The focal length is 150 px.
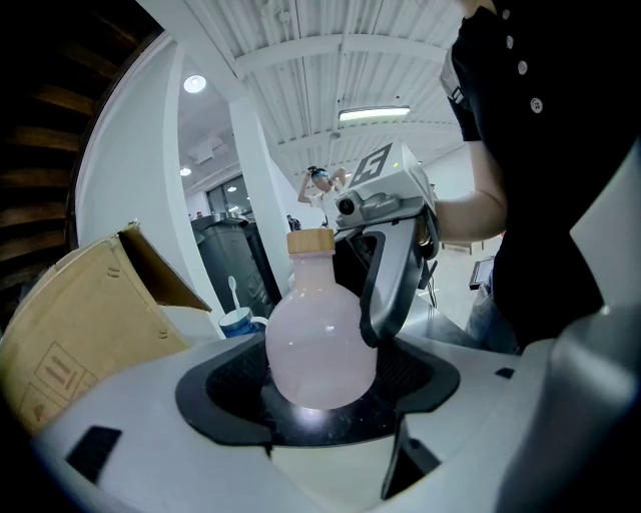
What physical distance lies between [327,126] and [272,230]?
258.0cm

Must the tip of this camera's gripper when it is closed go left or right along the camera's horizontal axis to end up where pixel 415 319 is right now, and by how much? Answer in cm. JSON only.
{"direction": "right", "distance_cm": 17.7}

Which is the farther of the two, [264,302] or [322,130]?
[322,130]

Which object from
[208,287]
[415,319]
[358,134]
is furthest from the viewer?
[358,134]

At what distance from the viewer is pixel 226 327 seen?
0.839ft

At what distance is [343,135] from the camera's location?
263.3 cm

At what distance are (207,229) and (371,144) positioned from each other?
4.400 meters

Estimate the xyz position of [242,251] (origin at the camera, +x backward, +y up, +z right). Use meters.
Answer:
(-1.003, 0.029, -0.550)

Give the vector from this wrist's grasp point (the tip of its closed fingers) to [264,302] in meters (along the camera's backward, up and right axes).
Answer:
(-0.945, -0.288, -0.419)

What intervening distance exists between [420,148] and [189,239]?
20.486ft

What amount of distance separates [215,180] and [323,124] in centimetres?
582.1

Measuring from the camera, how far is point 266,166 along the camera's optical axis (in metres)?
1.181

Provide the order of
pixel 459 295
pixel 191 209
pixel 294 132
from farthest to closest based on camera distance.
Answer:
pixel 191 209, pixel 294 132, pixel 459 295

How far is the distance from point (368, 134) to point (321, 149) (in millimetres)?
1184

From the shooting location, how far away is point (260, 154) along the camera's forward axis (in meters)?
1.159

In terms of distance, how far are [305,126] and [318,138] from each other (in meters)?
0.475

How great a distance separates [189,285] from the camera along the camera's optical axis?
48.2cm

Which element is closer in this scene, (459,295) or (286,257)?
(286,257)

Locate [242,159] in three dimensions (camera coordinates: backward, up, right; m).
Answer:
(-1.161, 0.885, -0.712)

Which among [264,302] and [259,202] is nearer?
[264,302]

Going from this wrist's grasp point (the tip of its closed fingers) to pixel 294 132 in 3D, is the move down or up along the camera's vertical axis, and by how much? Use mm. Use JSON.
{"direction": "up", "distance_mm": 2372}

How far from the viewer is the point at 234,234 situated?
945 millimetres

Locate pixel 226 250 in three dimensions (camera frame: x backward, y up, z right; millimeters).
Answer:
(-819, 30, -560)

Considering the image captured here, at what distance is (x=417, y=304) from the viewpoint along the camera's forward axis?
29.4 centimetres

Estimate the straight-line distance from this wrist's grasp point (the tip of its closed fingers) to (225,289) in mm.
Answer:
857

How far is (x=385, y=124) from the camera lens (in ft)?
8.322

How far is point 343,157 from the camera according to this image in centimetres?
402.4
